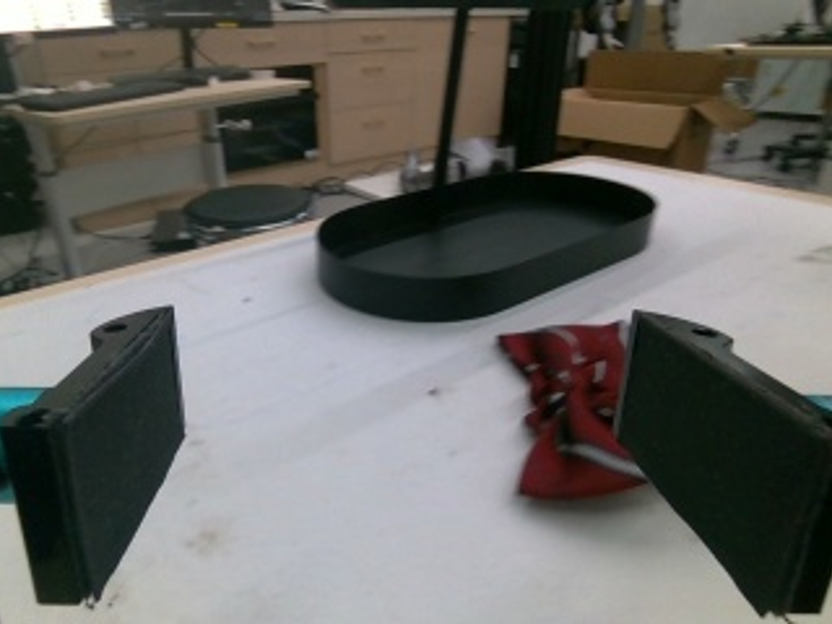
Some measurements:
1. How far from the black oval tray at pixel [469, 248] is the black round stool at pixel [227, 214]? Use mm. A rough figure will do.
912 mm.
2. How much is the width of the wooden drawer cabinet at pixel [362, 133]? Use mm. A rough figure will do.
254 mm.
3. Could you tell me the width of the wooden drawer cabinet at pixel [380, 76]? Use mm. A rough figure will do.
224 mm.
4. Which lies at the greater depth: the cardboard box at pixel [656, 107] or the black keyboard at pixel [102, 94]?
The cardboard box.
